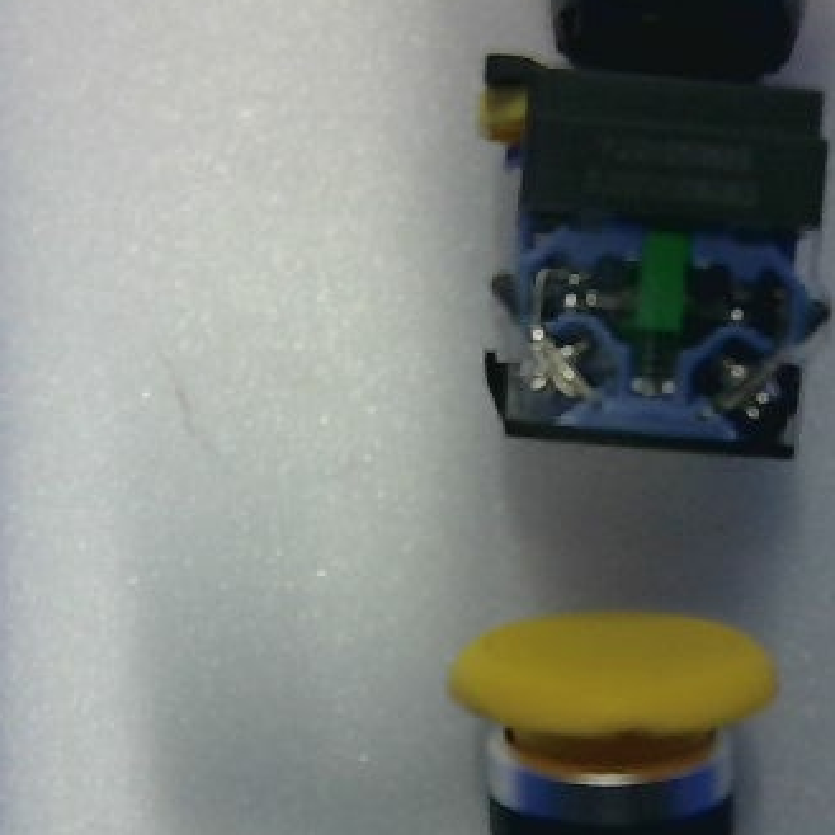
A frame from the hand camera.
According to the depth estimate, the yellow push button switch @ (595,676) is 13.8 centimetres from the camera.
